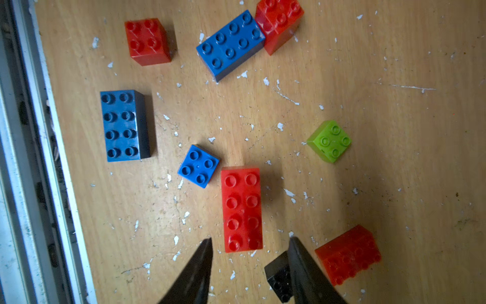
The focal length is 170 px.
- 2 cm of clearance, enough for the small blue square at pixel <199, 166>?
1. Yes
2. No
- 2
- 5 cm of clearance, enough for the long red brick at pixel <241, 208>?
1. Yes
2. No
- 1
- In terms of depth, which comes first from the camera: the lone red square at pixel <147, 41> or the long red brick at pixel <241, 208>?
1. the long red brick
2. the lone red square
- 1
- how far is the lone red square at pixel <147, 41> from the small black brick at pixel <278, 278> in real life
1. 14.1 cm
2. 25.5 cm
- 2
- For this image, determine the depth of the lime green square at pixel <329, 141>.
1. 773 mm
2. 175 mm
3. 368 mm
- 2
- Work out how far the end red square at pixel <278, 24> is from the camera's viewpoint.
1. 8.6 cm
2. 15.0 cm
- 2
